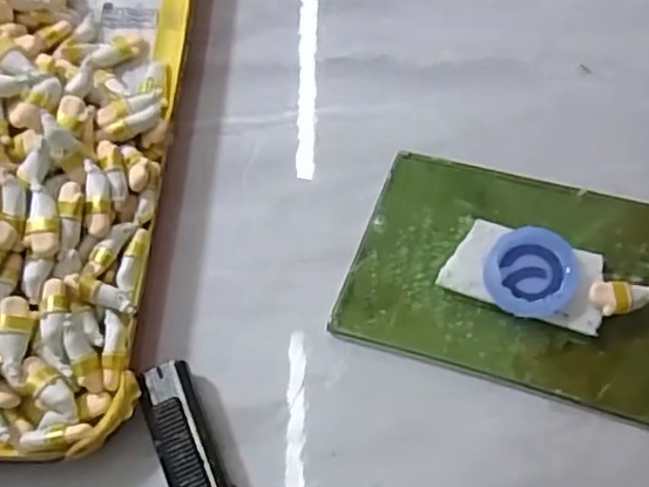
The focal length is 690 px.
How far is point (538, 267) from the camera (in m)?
0.20
